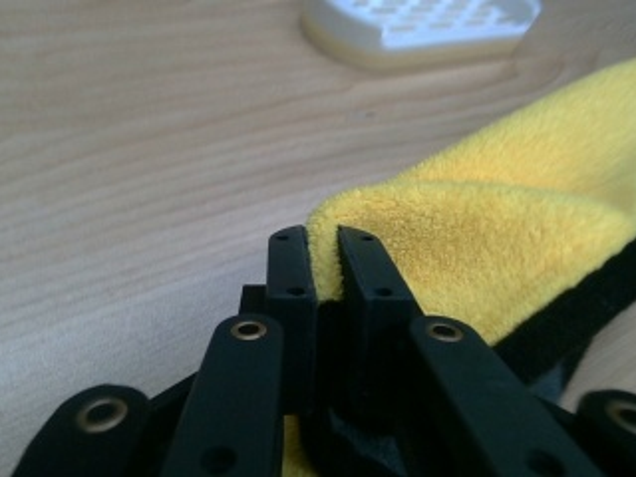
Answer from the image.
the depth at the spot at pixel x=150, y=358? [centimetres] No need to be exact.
12cm
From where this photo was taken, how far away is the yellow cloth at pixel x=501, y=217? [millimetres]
142mm
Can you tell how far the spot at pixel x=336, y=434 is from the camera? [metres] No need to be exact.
0.09m
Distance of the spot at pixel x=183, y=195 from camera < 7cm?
no
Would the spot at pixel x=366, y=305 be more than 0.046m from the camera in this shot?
yes
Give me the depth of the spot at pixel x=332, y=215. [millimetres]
125mm
